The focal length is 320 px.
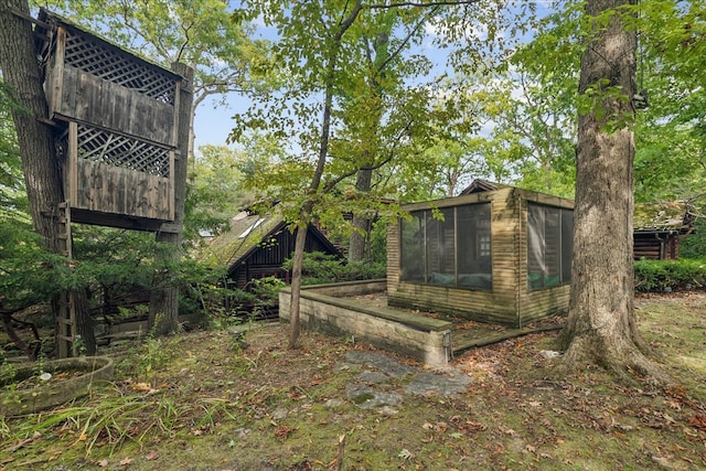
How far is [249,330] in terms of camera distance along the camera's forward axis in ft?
24.9

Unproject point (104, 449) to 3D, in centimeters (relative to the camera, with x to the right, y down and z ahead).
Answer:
(-236, 203, 300)

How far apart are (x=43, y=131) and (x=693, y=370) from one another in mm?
13341

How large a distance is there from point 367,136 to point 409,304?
482 cm

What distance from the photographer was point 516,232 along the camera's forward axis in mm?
6461

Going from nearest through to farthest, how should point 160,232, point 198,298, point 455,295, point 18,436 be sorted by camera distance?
point 18,436 → point 455,295 → point 160,232 → point 198,298

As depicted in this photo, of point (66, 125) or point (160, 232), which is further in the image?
point (160, 232)

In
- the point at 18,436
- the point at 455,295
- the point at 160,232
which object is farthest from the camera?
the point at 160,232

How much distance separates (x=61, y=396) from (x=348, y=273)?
30.3ft

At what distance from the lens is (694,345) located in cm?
542

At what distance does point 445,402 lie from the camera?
3.76 meters

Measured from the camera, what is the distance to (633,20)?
135 inches

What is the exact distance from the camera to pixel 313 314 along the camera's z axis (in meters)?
7.48

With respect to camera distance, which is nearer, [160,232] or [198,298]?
[160,232]

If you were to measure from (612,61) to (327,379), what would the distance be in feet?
20.2

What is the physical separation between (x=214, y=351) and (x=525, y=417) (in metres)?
5.31

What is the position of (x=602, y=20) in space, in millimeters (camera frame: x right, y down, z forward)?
(2832, -2438, 3582)

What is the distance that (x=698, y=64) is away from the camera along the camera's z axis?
341 cm

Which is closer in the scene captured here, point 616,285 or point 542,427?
point 542,427

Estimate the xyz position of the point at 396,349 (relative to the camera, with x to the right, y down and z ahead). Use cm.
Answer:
(75, 197, 547)

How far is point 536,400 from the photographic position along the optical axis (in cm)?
375

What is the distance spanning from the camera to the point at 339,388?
4.24 meters

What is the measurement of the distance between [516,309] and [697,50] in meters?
4.72
